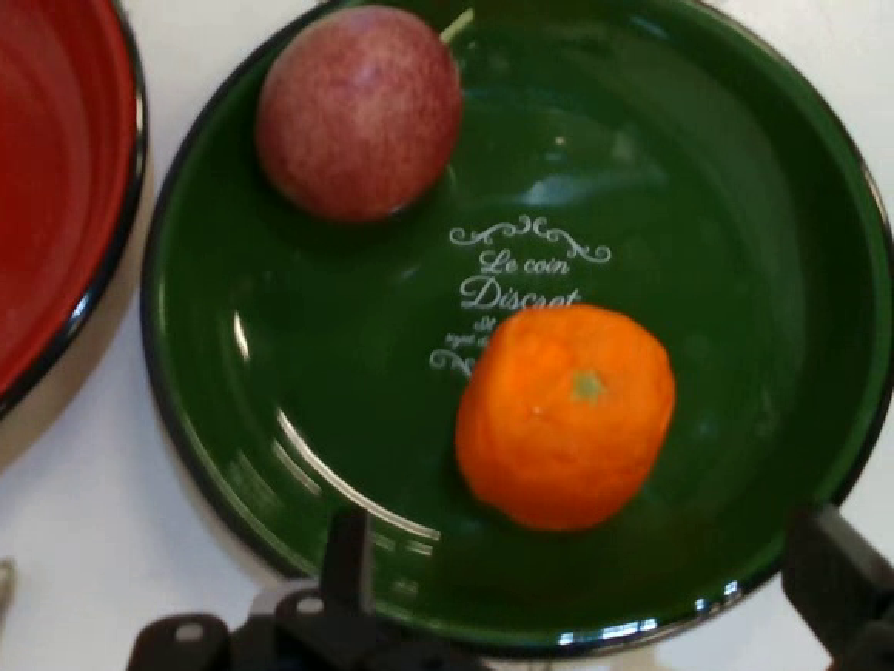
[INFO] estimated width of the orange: 6 cm.
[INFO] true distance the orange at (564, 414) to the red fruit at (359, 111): 10 cm.
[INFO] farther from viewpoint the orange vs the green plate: The green plate.
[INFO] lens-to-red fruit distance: 27 cm.
